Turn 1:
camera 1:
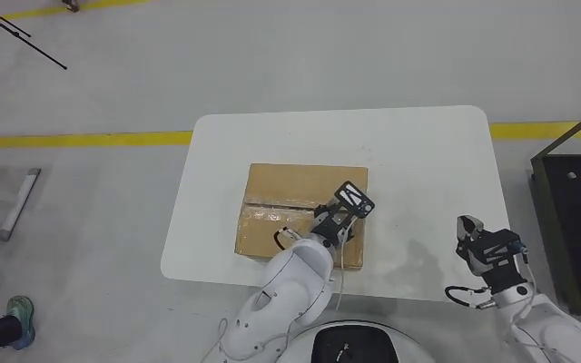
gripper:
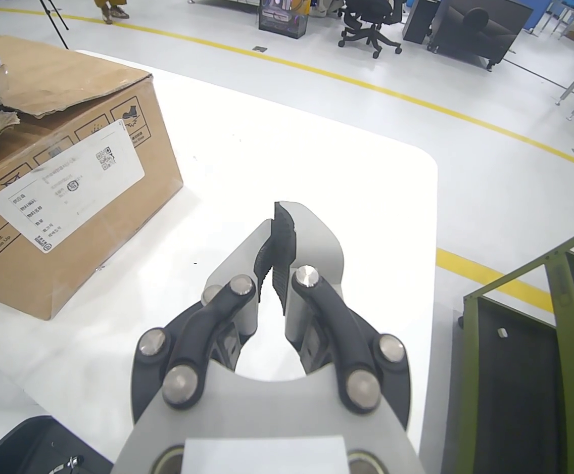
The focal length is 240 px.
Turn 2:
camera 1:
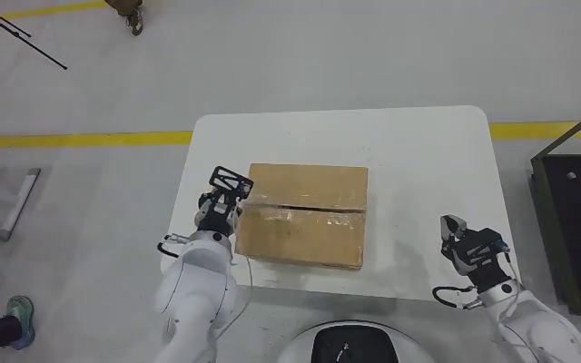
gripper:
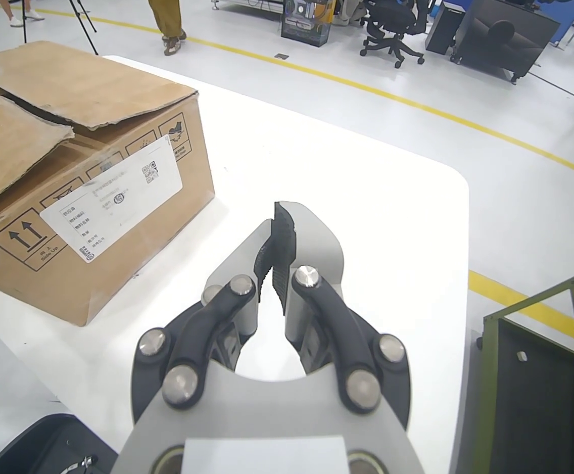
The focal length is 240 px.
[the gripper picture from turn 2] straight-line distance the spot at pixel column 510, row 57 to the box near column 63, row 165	153.9 in
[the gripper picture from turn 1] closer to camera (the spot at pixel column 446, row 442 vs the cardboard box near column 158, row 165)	the cardboard box near column 158, row 165
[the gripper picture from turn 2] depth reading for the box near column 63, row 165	6.6 in
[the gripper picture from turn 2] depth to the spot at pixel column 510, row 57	93.0 in
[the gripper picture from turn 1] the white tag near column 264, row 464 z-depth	1.9 in
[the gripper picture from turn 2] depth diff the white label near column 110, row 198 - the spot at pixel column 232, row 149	-8.8 in
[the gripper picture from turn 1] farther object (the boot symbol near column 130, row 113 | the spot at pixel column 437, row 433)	the spot at pixel column 437, row 433
